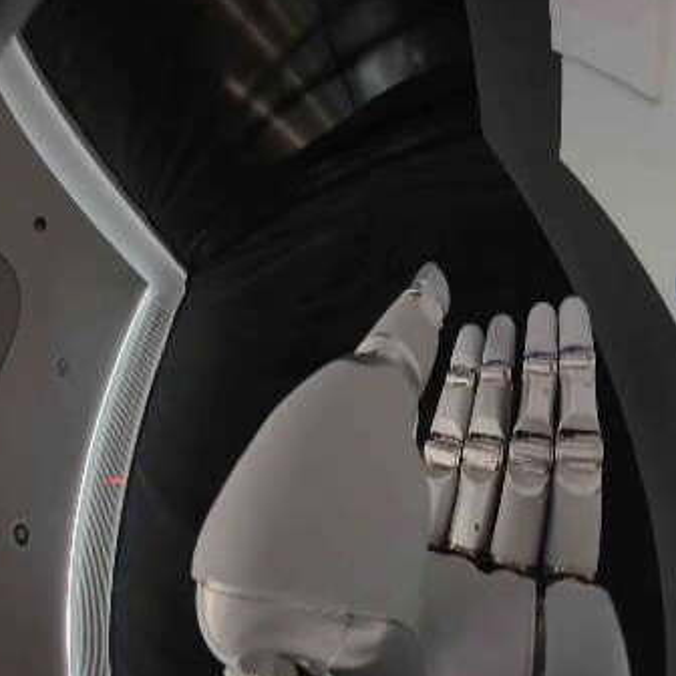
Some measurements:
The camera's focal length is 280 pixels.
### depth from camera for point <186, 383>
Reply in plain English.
120 cm, roughly.

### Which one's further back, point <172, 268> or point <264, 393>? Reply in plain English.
Point <172, 268>.

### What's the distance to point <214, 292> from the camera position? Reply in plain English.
That's 141 cm.

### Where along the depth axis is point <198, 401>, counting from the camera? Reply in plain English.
109 cm from the camera.

